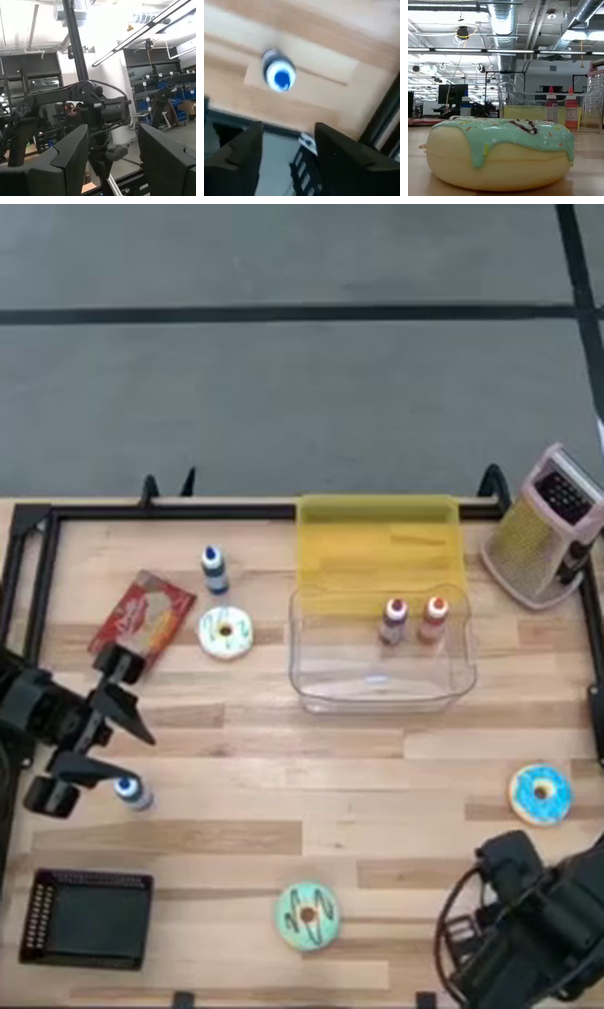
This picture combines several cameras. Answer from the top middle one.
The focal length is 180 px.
### How far does the small blue-capped bottle @ (279, 76) lie from the point of view of this shot (centimeters)?
About 17.0 cm

### How far is pixel (279, 108) from me, looking through this camera (centimeters)?
About 28.4 cm

### quick check: pixel (369, 121) or pixel (385, 35) closer to cam?
Pixel (385, 35)

